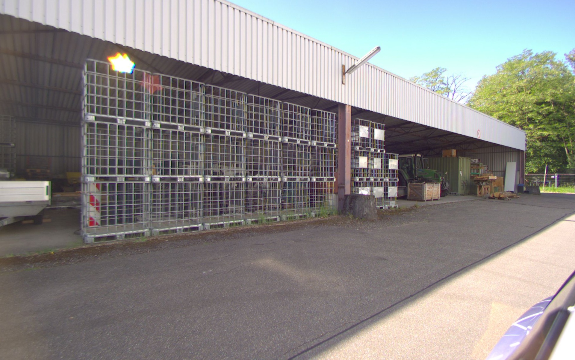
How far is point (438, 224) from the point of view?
28.9 ft

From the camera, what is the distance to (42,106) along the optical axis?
14128 mm

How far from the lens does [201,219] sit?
7.97 metres

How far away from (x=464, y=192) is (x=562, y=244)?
17968 millimetres

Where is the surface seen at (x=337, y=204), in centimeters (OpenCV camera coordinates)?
(202, 99, 1111)

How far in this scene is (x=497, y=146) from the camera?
2957 centimetres

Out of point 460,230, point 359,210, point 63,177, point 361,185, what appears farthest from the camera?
point 63,177

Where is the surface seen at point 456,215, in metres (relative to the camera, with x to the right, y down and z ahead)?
(6.31, 1.35, 10.87)

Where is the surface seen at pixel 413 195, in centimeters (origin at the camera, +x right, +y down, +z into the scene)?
(742, 102, 1702)

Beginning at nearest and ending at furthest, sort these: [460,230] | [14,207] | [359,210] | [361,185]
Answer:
[14,207], [460,230], [359,210], [361,185]

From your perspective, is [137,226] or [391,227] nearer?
[137,226]

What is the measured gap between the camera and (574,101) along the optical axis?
43560mm

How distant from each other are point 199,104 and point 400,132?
21.9m

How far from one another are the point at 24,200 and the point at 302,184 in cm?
721

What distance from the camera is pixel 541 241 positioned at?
6.75 meters

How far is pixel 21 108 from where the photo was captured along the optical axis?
14.6 meters

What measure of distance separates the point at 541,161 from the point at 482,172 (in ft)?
60.4

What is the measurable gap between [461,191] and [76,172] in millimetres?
26258

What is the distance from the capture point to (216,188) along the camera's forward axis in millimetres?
8514

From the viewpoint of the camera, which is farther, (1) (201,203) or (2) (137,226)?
(1) (201,203)

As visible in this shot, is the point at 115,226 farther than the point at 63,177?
No

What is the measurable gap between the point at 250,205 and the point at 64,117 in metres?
13.4

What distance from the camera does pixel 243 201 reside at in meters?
9.77
